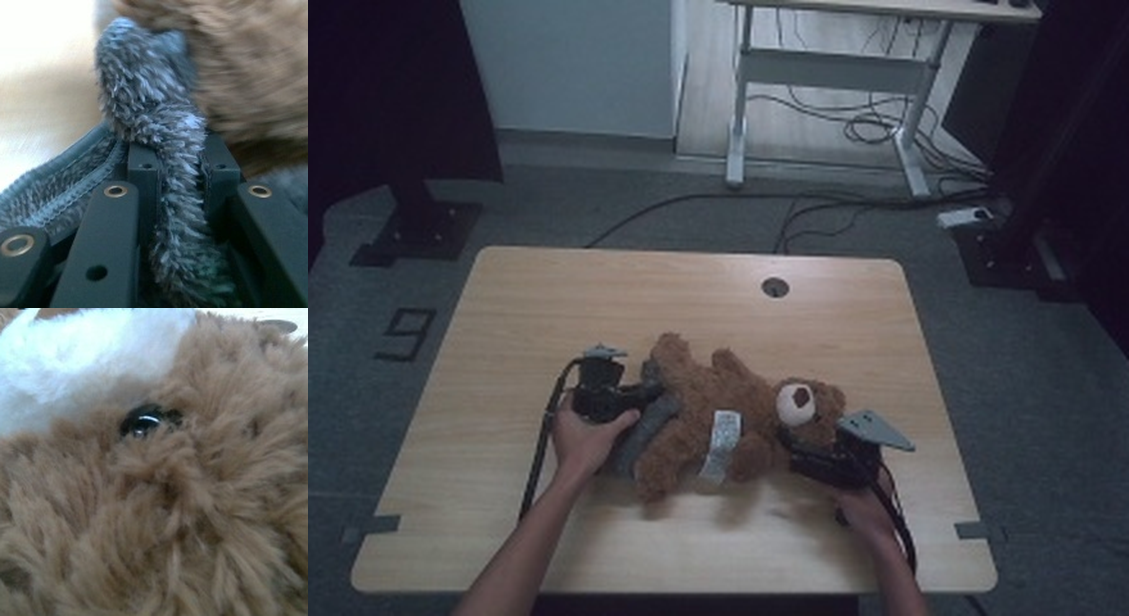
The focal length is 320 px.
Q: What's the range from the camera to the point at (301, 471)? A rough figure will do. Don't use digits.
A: Three inches
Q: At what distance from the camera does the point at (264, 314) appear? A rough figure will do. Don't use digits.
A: Fifteen inches
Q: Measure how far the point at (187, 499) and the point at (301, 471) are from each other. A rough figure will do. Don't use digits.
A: One inch
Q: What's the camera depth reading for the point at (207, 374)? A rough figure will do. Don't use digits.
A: Three inches
